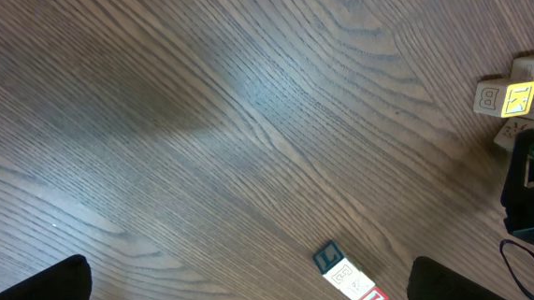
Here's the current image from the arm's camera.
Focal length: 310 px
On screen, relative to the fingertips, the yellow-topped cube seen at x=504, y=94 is higher.
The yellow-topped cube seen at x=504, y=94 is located 303 mm from the end effector's fingertips.
